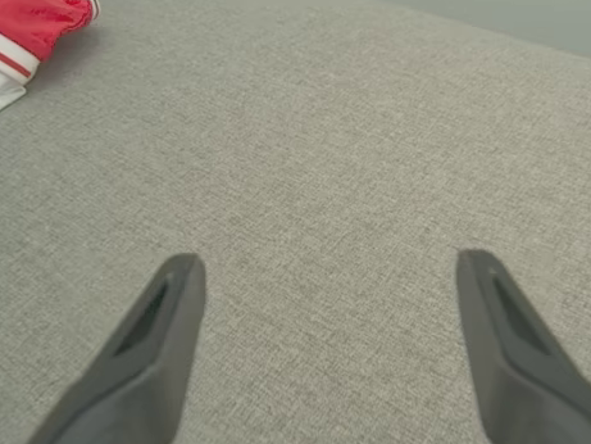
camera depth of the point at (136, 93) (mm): 356
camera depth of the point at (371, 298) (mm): 243
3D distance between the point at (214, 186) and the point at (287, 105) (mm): 72
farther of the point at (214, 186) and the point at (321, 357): point at (214, 186)
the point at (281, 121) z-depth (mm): 328
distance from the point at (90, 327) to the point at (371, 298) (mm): 108
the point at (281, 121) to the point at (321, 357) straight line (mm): 144
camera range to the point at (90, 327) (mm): 243
